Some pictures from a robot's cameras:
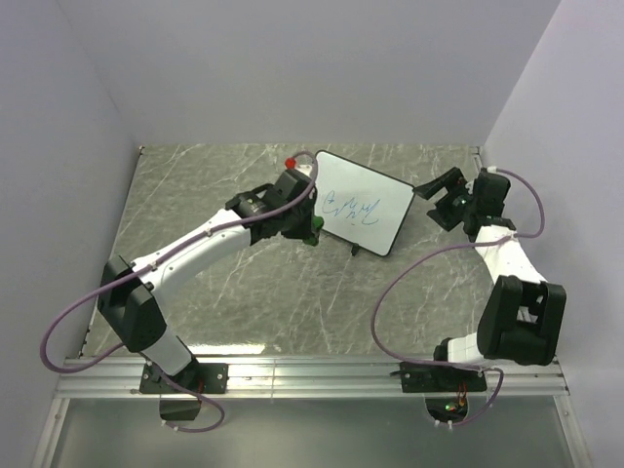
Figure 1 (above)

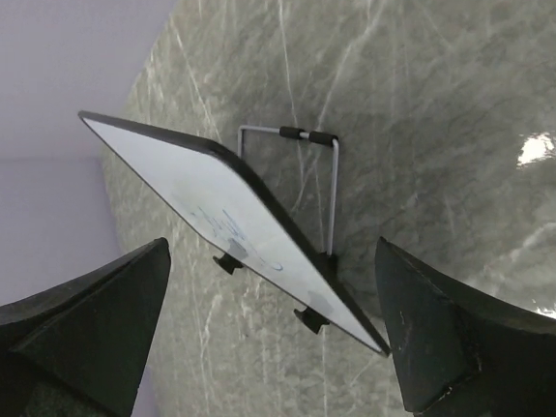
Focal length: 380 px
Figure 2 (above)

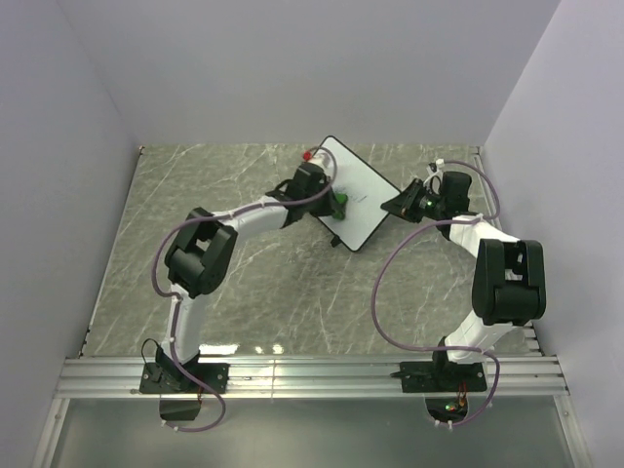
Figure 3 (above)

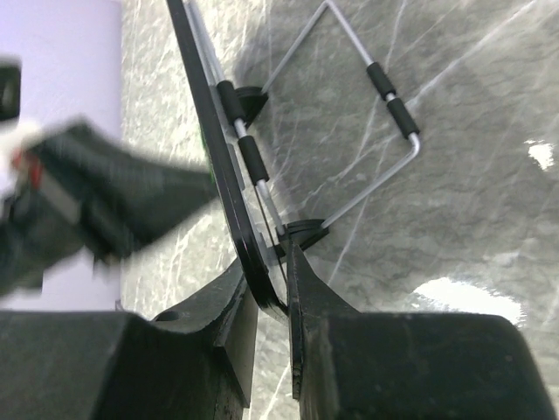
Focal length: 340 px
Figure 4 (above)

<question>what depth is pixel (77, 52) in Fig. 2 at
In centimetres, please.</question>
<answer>Around 55.4 cm.</answer>
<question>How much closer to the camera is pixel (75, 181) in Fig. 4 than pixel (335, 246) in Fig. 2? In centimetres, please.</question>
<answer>11.7 cm.</answer>
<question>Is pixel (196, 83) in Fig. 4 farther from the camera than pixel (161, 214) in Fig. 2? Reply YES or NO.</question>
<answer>NO.</answer>
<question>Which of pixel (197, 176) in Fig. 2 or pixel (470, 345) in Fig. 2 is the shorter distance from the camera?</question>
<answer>Pixel (470, 345) in Fig. 2.</answer>
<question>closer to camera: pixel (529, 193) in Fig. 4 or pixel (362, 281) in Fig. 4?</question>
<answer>Pixel (529, 193) in Fig. 4.</answer>
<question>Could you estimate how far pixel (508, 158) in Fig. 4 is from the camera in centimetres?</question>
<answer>Around 17.7 cm.</answer>
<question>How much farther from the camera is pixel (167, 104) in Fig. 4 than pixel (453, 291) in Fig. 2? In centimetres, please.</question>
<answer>45.6 cm.</answer>
